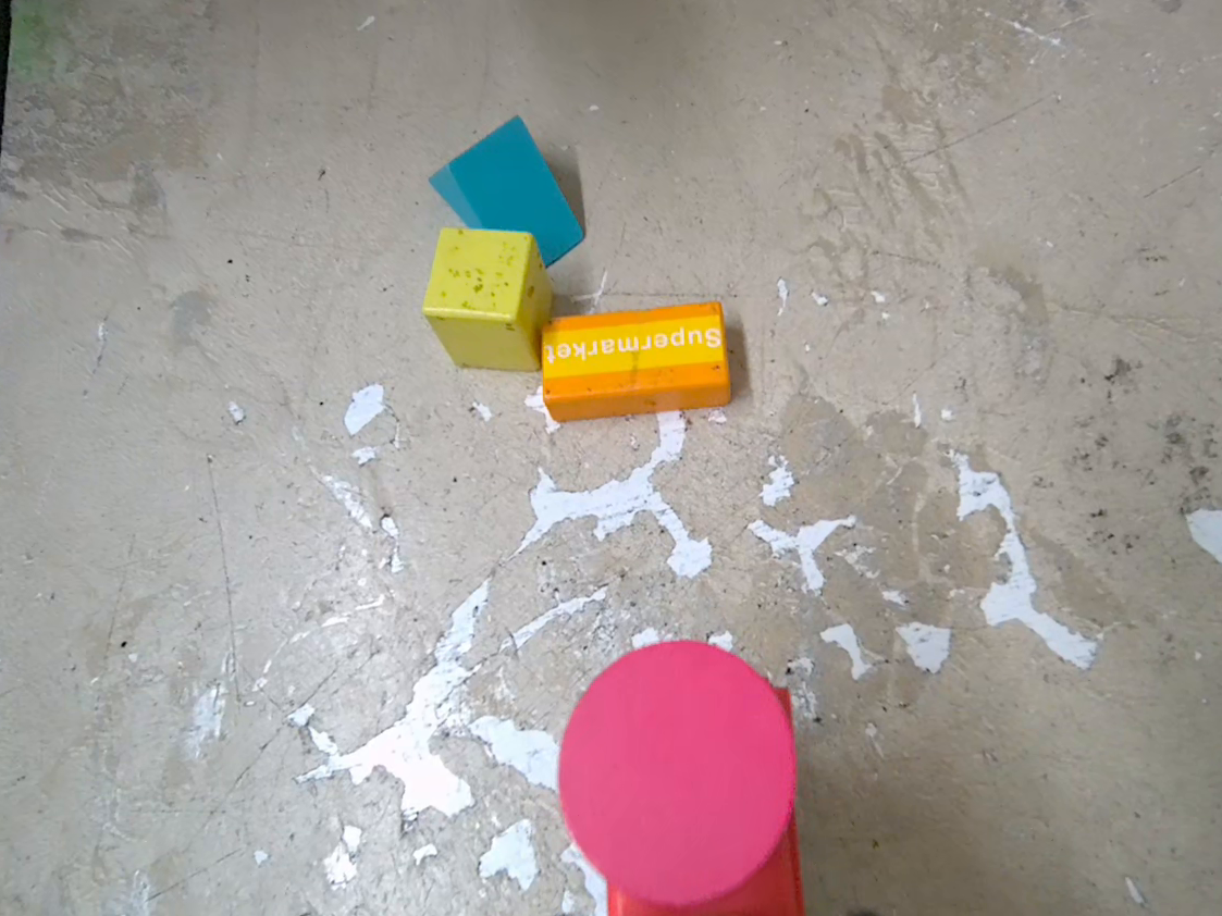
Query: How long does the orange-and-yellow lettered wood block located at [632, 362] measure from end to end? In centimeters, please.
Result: 5.8
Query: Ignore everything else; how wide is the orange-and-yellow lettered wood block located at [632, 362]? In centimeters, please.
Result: 3.0
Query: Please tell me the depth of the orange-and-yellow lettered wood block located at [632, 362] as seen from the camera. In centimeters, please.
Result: 22.9
